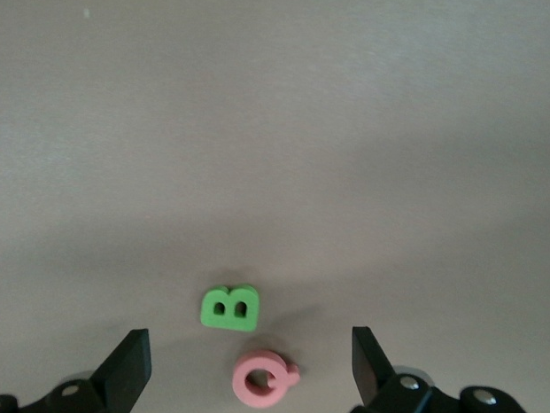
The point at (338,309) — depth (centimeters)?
20 cm.
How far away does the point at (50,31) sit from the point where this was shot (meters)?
0.17 m.
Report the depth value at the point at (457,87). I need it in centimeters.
18 cm.
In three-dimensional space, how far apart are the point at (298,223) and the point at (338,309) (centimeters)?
6 cm.
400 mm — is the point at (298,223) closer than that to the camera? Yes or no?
Yes.
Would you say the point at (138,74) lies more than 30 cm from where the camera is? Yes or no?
No.
